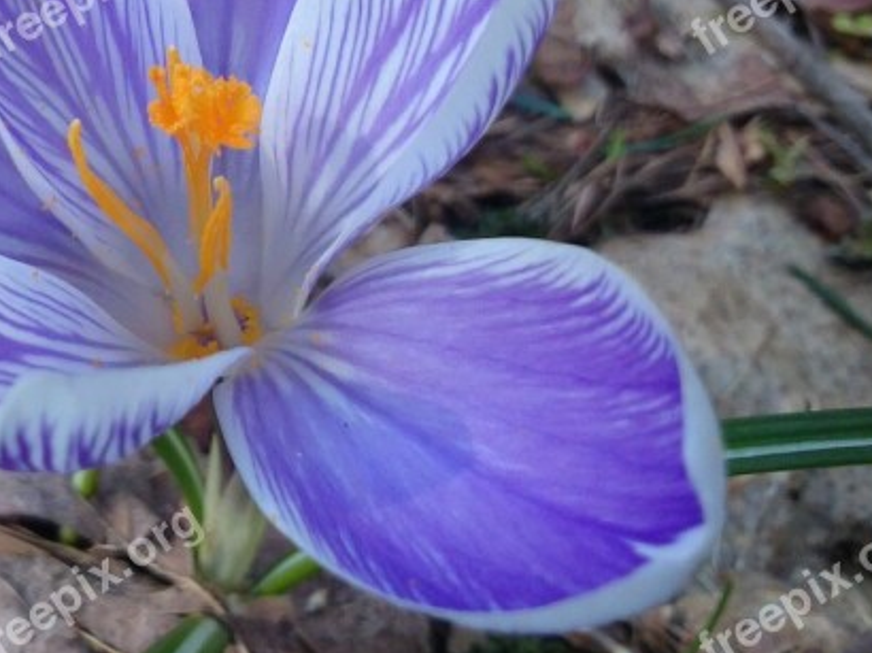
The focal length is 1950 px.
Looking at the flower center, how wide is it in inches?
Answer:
0.4 inches.
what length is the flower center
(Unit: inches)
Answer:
0.8 inches.
